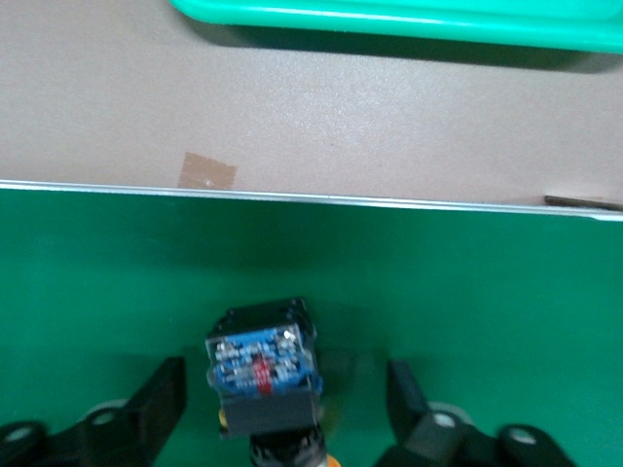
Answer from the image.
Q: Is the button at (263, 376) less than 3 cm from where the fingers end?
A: nope
